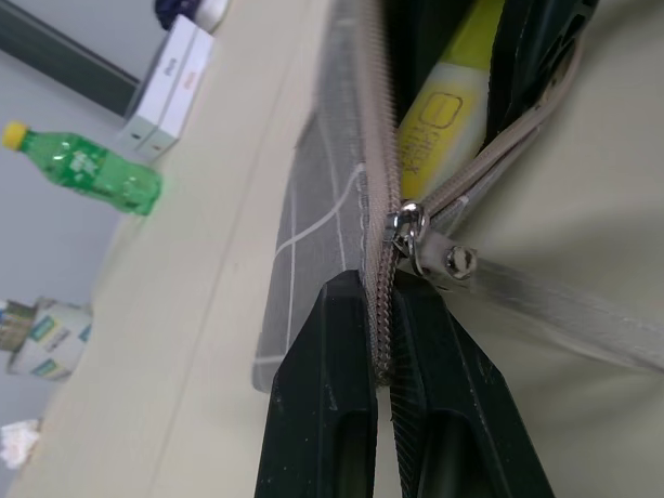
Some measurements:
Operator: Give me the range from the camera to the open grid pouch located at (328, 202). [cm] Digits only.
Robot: 12.5
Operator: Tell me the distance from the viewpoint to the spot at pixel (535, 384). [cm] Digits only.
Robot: 10.6
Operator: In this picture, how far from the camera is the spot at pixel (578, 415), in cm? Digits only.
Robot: 9.8
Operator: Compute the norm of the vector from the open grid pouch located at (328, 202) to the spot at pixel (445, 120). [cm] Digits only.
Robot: 4.0
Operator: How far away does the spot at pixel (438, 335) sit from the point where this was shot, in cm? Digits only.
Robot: 7.0
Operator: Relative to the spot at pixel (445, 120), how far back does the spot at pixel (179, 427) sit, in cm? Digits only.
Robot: 12.9
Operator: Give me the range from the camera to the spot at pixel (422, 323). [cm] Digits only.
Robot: 7.2
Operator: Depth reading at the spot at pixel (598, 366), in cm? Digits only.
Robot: 9.9
